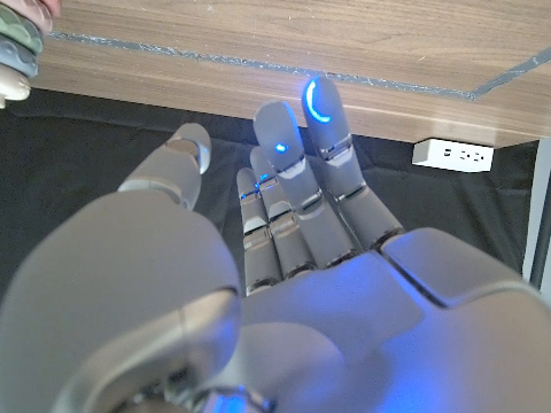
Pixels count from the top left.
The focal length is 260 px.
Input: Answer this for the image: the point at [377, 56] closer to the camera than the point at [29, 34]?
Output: No
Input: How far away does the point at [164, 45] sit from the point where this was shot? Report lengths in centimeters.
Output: 32.3 centimetres
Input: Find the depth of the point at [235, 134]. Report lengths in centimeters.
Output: 58.6 centimetres
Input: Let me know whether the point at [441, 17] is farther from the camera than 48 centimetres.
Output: No
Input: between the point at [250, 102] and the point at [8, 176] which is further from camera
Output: The point at [8, 176]
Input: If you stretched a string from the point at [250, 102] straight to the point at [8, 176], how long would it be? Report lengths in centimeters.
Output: 57.5 centimetres
